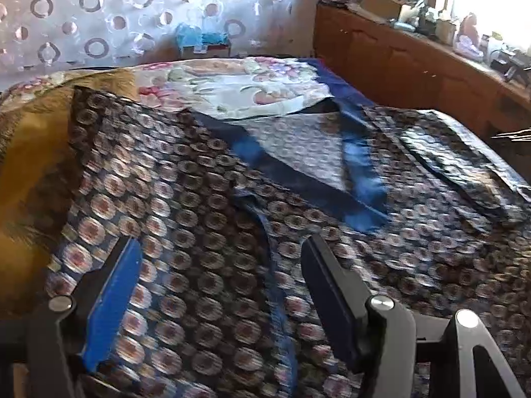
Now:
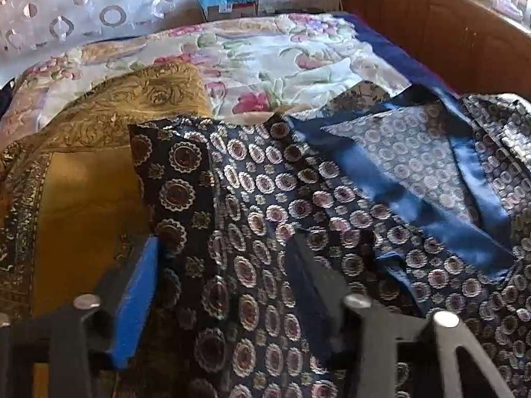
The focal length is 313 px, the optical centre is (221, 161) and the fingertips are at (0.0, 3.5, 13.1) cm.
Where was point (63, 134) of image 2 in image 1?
[34, 103]
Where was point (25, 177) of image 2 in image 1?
[5, 124]
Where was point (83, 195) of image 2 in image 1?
[38, 135]
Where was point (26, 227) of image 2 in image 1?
[0, 148]
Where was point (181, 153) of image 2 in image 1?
[95, 99]
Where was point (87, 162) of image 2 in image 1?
[46, 118]
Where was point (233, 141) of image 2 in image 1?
[144, 115]
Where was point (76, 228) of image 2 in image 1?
[30, 149]
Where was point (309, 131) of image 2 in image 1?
[209, 121]
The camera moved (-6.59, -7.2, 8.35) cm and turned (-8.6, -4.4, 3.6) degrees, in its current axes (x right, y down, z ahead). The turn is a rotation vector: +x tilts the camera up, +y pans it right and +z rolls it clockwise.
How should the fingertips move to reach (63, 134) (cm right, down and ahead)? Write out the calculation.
Match in image 1: (34, 103)
Lens distortion: too large to triangulate
Depth by eye ≈ 20.2 cm
Right of the camera ≈ -11.3 cm
Down from the camera ≈ -1.9 cm
From the fingertips = (right, down, depth) - fingertips = (-11.3, -1.9, 20.2) - (0.0, 3.5, 13.1) = (-11.3, -5.4, 7.1) cm
Between the fingers? no
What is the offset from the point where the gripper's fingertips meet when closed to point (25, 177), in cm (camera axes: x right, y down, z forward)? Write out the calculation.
Match in image 1: (5, 124)
Lens distortion: too large to triangulate
Depth by eye ≈ 17.4 cm
Right of the camera ≈ -12.7 cm
Down from the camera ≈ 1.1 cm
From the fingertips = (right, down, depth) - fingertips = (-12.7, 1.1, 17.4) - (0.0, 3.5, 13.1) = (-12.7, -2.4, 4.3) cm
Between the fingers? no
